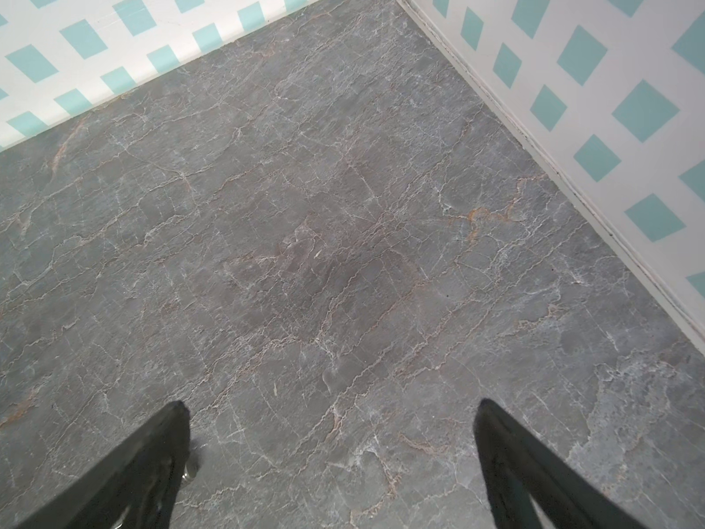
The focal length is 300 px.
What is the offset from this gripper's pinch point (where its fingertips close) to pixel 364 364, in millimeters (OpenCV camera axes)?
(16, 19, 119)

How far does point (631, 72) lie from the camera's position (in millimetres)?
213

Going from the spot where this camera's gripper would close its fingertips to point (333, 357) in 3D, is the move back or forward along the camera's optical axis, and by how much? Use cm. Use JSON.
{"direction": "forward", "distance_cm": 12.1}

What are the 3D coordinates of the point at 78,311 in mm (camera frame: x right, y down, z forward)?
(-237, 38, 239)

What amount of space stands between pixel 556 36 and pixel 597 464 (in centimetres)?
28.9

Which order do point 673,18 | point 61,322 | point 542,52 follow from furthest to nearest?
point 542,52, point 61,322, point 673,18

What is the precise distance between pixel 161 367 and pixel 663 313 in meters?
0.36

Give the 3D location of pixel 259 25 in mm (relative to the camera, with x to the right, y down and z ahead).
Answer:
(-120, -289, 363)

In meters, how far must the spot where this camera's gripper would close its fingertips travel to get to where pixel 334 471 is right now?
0.13

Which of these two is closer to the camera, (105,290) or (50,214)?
(105,290)

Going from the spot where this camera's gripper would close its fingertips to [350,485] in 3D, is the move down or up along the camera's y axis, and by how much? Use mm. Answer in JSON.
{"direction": "down", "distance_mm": 84}

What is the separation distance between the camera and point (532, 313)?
0.22m

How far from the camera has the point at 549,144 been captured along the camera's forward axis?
0.981 ft

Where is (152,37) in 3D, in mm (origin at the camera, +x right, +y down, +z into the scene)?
(-235, -250, 322)

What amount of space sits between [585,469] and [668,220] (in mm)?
180

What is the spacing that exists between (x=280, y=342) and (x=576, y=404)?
0.20 meters

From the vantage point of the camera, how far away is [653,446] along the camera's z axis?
0.19 metres

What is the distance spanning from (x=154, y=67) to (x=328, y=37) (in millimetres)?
224

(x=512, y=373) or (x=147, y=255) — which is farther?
(x=147, y=255)

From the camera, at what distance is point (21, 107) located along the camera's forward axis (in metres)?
0.31

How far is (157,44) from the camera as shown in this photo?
32.9 centimetres

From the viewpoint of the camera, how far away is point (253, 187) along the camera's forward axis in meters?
0.27

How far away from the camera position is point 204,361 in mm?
221

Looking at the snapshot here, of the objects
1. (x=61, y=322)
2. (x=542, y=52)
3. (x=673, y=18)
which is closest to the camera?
(x=673, y=18)

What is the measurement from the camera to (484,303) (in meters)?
0.22

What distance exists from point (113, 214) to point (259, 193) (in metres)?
0.15
